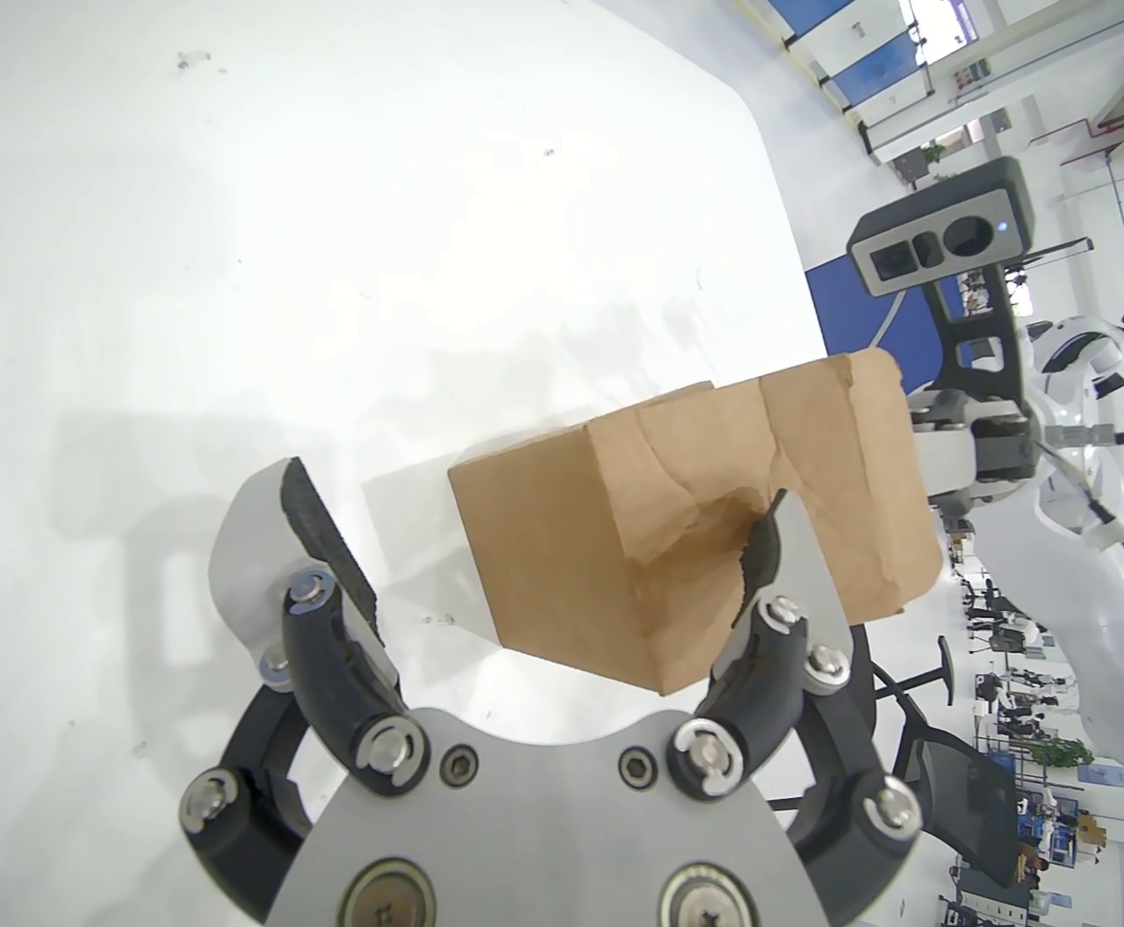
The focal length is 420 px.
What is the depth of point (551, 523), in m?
0.133
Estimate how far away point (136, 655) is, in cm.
10.7
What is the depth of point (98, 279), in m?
0.111
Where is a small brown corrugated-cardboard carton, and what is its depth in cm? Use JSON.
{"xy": [591, 600], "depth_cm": 13.0}
